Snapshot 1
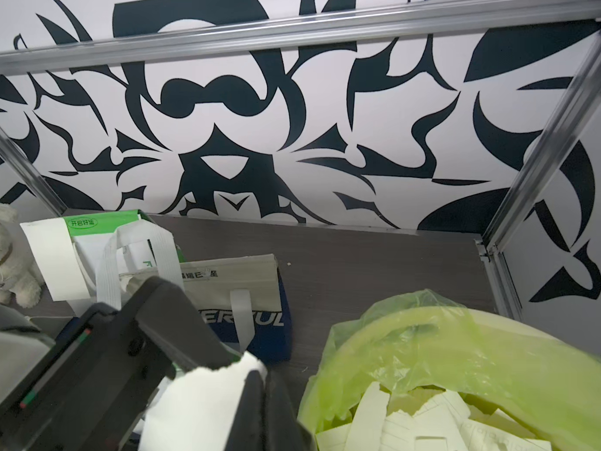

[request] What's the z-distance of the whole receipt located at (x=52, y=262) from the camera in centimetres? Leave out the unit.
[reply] 44.3
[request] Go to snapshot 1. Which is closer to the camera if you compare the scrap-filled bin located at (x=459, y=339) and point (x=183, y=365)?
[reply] point (x=183, y=365)
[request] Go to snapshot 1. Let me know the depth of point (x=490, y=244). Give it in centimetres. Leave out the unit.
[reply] 66.3
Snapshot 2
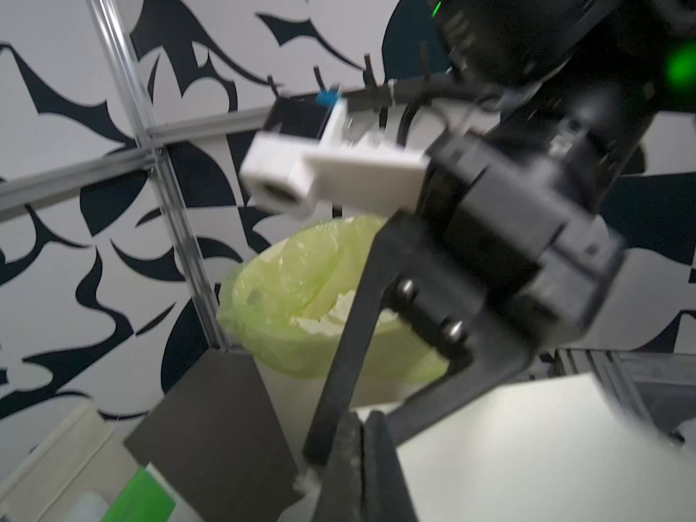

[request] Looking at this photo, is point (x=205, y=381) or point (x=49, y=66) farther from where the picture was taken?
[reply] point (x=205, y=381)
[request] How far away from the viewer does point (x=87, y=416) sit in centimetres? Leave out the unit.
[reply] 29.2
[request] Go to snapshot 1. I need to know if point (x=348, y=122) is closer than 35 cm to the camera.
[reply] no
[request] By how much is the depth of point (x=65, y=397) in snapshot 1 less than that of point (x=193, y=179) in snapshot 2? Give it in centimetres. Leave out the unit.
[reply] 60.8
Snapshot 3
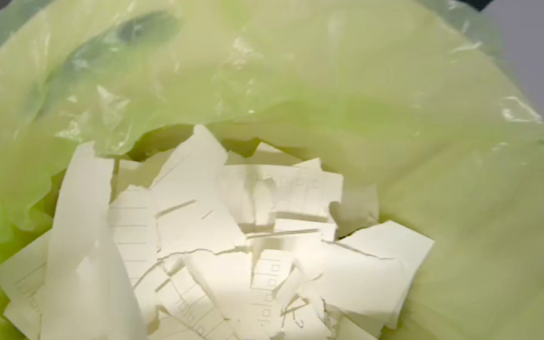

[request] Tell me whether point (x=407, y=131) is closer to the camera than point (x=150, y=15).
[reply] no
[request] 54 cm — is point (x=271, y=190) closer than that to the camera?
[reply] yes
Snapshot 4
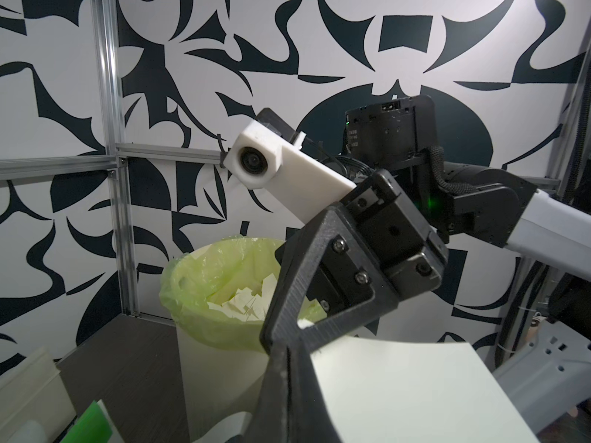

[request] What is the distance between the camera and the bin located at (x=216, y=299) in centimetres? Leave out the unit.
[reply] 45.8
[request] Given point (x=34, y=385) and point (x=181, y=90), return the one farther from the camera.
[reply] point (x=181, y=90)
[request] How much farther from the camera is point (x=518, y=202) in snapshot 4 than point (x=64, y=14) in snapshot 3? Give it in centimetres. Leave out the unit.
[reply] 9.8
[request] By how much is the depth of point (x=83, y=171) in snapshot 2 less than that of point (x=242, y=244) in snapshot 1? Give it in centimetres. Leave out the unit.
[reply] 16.3
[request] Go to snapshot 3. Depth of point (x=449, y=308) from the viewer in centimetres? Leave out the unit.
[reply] 25.1
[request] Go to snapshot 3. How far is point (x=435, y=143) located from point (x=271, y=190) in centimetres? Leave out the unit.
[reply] 8.6
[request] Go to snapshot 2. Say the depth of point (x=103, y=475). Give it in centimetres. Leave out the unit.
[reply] 29.6
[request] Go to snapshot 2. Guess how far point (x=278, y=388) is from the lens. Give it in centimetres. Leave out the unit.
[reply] 32.5
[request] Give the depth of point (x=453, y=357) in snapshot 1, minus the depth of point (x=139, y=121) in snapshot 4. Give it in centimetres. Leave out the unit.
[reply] -37.0
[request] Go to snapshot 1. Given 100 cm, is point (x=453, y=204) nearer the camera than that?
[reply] yes
